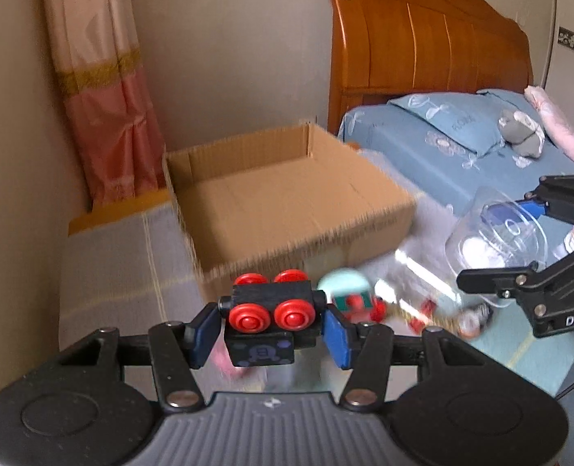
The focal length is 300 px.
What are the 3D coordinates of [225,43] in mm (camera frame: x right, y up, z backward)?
(-209, 678, -915)

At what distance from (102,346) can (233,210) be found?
333mm

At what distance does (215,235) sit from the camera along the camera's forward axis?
36.4cm

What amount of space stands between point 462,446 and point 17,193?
538 millimetres

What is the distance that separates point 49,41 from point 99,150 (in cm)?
34.3

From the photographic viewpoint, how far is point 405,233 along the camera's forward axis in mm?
352

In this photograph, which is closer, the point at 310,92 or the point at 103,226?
the point at 103,226

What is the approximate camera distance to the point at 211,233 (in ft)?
1.20

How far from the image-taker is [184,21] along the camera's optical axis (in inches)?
31.44

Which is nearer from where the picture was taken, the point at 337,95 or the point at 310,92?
the point at 337,95

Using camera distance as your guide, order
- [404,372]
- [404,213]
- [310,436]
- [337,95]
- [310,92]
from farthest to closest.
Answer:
[310,92] > [337,95] > [404,213] > [404,372] > [310,436]

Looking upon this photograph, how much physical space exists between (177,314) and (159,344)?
0.23 meters

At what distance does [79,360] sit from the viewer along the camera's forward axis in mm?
70

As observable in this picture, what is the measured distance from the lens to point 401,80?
1.08 metres

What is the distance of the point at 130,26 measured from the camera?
55.2 cm

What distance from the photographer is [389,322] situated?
266 millimetres

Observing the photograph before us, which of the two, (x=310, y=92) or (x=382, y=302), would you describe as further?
(x=310, y=92)

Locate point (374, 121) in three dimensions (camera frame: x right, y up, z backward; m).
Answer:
(0.307, 0.386, -0.974)

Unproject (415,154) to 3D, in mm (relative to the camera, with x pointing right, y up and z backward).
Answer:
(383, 231, -823)

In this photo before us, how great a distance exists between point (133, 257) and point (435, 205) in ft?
1.49

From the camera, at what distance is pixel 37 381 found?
4.9 centimetres

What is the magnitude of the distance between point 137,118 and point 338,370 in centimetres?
73.5

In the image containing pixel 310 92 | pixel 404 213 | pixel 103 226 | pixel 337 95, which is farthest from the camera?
pixel 310 92
